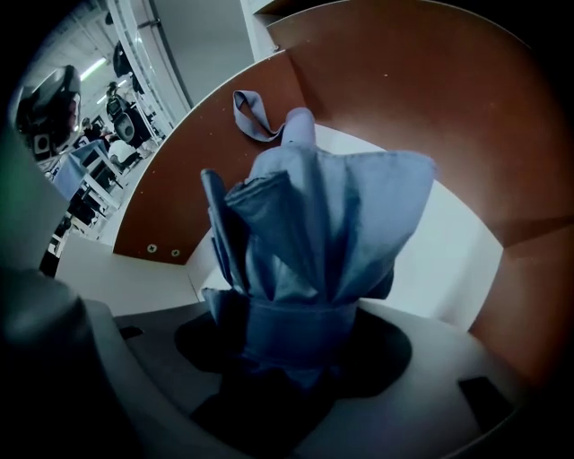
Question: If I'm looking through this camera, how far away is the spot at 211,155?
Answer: Around 43.5cm.

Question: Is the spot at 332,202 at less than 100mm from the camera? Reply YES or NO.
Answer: YES.

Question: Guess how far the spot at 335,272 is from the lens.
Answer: 7.1cm or so.

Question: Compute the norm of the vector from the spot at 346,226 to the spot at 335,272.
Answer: Just about 2.6cm.

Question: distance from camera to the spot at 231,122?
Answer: It's 40.6cm away.

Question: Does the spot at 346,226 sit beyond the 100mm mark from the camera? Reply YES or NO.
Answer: NO.

